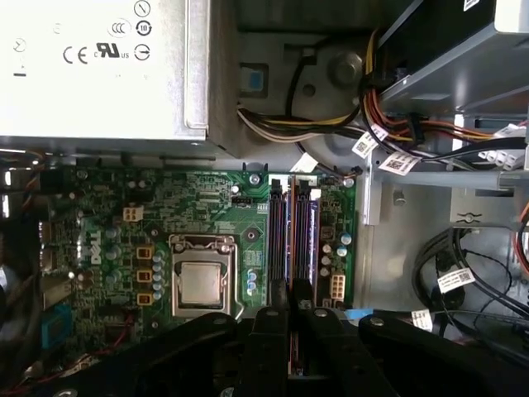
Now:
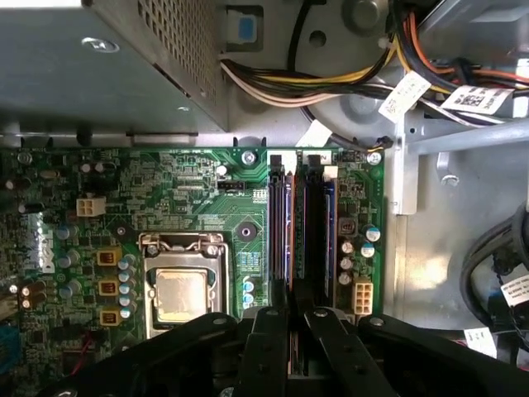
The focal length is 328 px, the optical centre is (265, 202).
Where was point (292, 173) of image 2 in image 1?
[287, 192]
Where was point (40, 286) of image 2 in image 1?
[89, 274]
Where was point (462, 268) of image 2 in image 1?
[413, 266]
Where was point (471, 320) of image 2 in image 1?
[418, 304]
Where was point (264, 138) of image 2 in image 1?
[266, 164]
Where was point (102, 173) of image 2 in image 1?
[143, 188]
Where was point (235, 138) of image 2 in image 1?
[244, 163]
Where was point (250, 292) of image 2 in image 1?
[253, 281]
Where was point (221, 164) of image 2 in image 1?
[234, 183]
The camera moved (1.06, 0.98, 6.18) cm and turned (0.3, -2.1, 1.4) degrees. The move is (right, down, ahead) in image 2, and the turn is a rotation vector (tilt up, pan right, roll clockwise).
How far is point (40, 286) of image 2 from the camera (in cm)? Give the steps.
In image 1: (89, 274)
Lens distortion: small
With the camera's turn undone = (89, 274) rotated by (-0.3, 2.1, -1.4) degrees = (106, 279)
Parallax in x = 106 - 40 = 66 px
Pixels from centre = 106 - 265 = -159 px
Depth = (focal length · move right - pixels from centre · move ahead) / parallax = (328 · 1.06 - (-159) · 6.18) / 66 = (347.68 - (-982.62)) / 66 = 1330.3 / 66 = 20.2 cm
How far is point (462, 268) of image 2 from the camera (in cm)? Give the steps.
In image 1: (413, 266)
Lens distortion: small
With the camera's turn undone = (413, 266) rotated by (-0.3, 2.1, -1.4) degrees = (429, 265)
Parallax in x = 429 - 462 = -33 px
Pixels from centre = 429 - 265 = 164 px
Depth = (focal length · move right - pixels from centre · move ahead) / parallax = (328 · 1.06 - 164 · 6.18) / (-33) = (347.68 - 1013.52) / (-33) = -665.84 / (-33) = 20.2 cm
